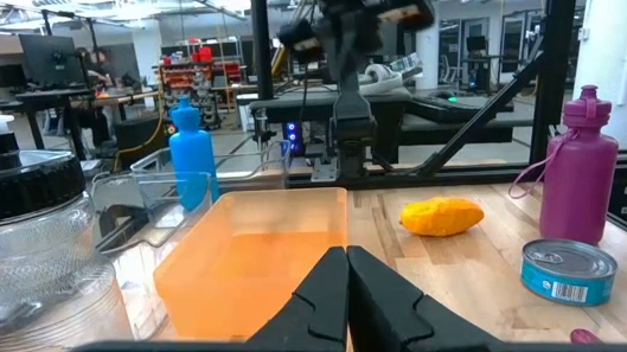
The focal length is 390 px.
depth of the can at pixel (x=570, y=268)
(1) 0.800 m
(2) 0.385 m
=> 2
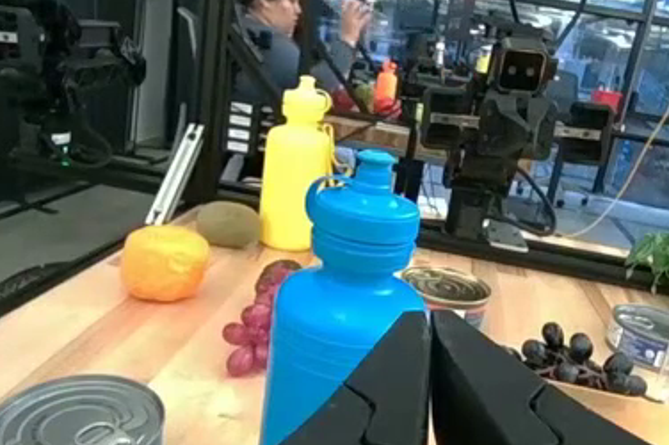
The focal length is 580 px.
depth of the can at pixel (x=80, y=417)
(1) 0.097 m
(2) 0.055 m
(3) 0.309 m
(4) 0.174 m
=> 3
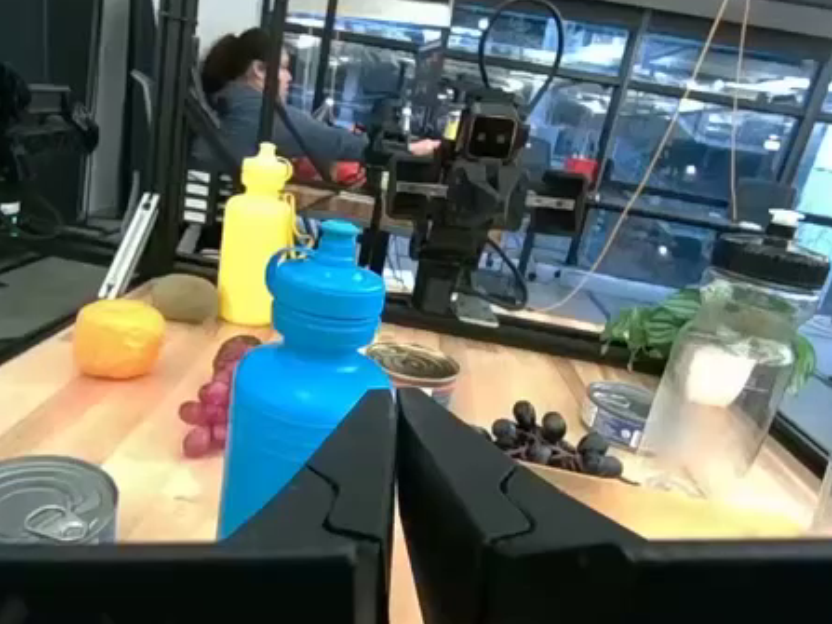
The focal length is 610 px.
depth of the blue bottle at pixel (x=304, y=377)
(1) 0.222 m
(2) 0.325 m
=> 1
